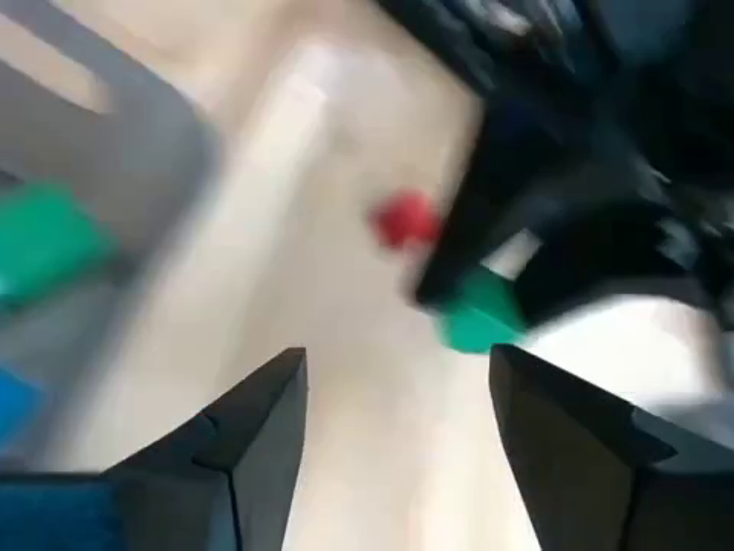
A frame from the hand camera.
Prompt: If a ripple spread out evenly in all directions from the camera, which object would it pass first, the red block at (404, 218) or the green block at (480, 323)?
Response: the green block

Prompt: Reading the photo as a north-up map, which of the green block at (480, 323) or the red block at (404, 218) would you reach first when walking in from its northern edge?
Response: the red block

